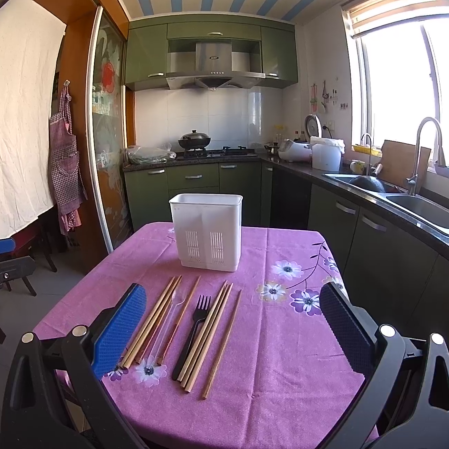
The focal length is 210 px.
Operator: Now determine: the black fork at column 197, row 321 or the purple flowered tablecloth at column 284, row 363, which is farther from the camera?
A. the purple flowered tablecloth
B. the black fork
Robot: B
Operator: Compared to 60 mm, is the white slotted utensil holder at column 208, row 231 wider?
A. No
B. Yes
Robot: B
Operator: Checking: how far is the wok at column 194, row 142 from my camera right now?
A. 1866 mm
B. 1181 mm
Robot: A
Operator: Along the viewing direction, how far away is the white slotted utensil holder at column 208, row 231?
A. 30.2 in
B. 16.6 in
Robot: B
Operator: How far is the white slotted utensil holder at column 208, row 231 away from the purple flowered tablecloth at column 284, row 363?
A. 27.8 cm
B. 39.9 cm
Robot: A
